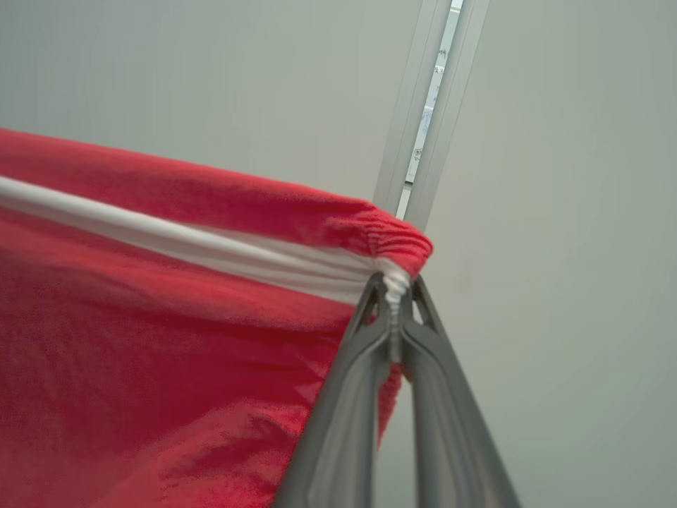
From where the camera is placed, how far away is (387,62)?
478 mm

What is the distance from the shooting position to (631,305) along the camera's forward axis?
0.435 meters

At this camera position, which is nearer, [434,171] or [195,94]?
[434,171]

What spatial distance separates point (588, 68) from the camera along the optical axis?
0.434 metres

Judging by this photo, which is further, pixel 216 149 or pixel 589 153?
pixel 216 149

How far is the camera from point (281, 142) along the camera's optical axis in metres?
0.521

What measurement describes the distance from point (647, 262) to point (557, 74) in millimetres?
289

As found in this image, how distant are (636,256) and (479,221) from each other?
0.222m

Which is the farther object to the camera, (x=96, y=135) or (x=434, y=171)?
(x=96, y=135)

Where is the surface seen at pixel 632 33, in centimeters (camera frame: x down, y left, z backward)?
(-30.4, -40.1, -41.7)

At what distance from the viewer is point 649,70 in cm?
41.7

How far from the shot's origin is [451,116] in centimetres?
46.6

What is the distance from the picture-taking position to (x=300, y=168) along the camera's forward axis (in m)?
0.519

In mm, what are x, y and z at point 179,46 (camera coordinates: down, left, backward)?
(-310, 236, -542)

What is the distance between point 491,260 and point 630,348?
0.759 ft

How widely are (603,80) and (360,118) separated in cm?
34.2

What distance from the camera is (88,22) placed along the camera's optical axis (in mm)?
572
